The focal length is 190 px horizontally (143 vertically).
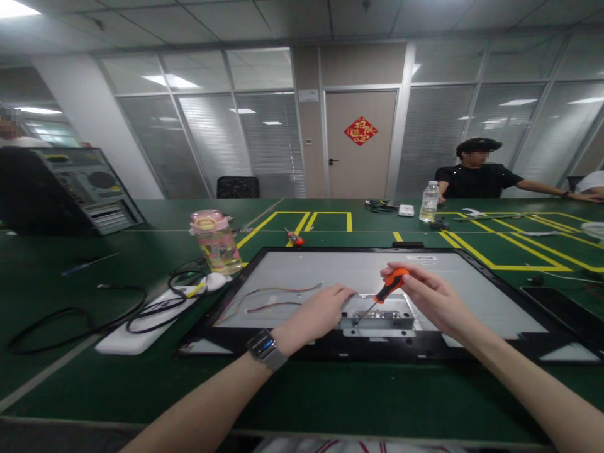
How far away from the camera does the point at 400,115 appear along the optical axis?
2309mm

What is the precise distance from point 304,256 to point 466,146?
1677 millimetres

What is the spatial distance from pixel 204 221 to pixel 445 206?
117.6 centimetres

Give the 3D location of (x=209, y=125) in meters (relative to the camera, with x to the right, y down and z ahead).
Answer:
(-1.387, -2.061, 3.153)

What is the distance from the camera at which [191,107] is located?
9.683 feet

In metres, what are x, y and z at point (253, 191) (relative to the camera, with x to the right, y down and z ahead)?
(-0.463, -0.464, 2.026)

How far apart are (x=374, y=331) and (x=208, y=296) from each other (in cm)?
34.5

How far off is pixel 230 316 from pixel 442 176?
171.1 cm

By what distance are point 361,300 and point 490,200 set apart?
1.557m

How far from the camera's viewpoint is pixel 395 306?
1.101 feet

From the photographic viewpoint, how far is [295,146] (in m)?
2.918

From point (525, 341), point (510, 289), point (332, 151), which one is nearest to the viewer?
point (525, 341)

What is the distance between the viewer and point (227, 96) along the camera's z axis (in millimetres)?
2658

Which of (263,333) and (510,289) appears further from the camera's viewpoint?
(510,289)

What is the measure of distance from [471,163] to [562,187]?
3959 millimetres

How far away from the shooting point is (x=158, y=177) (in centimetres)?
401.5

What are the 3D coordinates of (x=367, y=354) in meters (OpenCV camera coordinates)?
(0.098, 0.247, 0.283)

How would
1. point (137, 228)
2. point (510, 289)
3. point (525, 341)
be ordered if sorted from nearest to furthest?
point (525, 341)
point (510, 289)
point (137, 228)

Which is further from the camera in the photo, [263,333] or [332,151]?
[332,151]

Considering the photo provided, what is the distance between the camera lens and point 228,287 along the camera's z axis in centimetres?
49.0

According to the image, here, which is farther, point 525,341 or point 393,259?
point 393,259

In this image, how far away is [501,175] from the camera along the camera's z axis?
1231mm

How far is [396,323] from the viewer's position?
0.319 m
